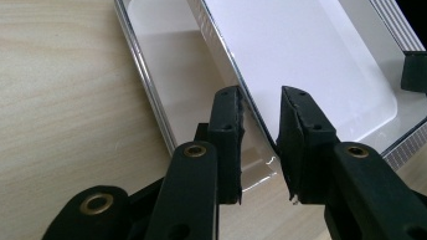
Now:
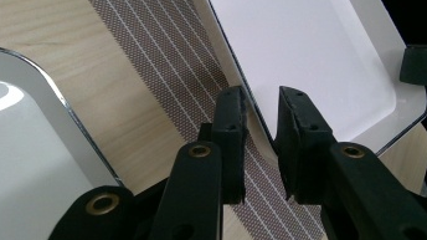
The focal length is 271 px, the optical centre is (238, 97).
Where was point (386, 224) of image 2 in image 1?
on the gripper
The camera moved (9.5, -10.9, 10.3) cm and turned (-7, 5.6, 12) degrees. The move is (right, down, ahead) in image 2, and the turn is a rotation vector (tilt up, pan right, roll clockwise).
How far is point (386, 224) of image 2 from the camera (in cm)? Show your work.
Same point in image 1: it moves with the camera, so can't triangulate
Depth by eye ≈ 4.7 cm
